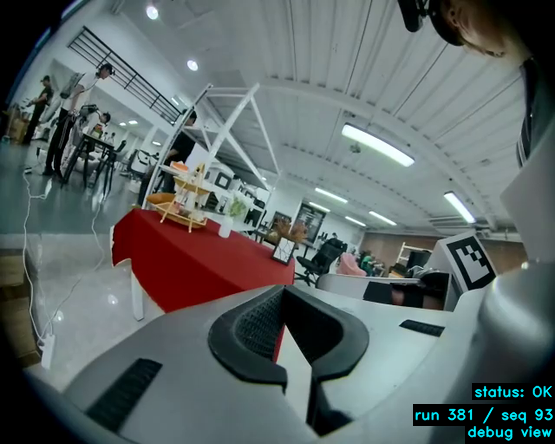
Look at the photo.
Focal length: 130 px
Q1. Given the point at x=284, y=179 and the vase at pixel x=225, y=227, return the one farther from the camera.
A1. The farther one is the point at x=284, y=179.

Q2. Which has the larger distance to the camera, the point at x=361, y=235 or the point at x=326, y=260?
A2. It would be the point at x=361, y=235.

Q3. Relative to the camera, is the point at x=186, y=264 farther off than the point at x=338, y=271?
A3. No

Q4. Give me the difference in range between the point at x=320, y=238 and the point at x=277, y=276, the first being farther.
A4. About 4.05 meters.

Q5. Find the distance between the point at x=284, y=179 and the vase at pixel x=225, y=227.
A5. Close to 4.20 meters.

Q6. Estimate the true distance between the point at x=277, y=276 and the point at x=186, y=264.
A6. That's roughly 0.35 meters.

